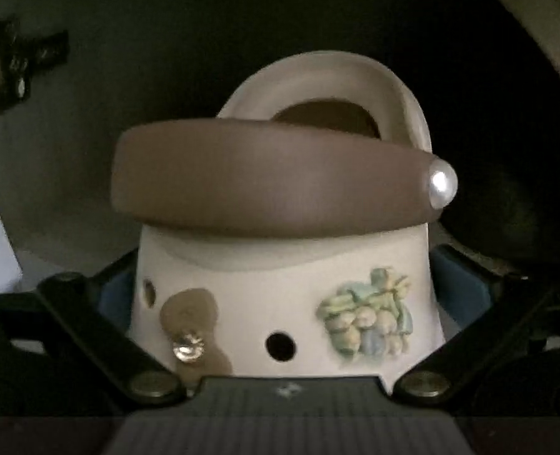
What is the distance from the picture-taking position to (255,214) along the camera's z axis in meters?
0.078

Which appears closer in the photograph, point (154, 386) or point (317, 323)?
point (154, 386)

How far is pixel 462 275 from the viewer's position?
0.099 m

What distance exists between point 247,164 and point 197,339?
3.6 centimetres

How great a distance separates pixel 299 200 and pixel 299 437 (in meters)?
0.040

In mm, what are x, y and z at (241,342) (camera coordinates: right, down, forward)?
(-7, 22, 86)

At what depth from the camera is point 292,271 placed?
8.5 cm

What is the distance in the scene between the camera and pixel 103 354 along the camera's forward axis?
6.6 centimetres

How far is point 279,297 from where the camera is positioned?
0.085 metres

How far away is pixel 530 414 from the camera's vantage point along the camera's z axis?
0.049 metres

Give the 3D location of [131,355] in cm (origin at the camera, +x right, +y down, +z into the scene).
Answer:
(-2.3, 2.0, 6.7)

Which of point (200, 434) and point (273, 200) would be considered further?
point (273, 200)

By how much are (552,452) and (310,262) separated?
0.054m

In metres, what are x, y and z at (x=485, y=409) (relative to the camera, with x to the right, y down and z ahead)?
(0.025, 0.024, 0.052)

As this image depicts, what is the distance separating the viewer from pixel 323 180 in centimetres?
7.8

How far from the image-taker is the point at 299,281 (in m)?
0.085

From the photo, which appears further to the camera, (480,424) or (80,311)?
(80,311)

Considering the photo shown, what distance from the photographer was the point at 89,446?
4.7cm

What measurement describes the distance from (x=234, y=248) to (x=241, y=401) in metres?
0.034
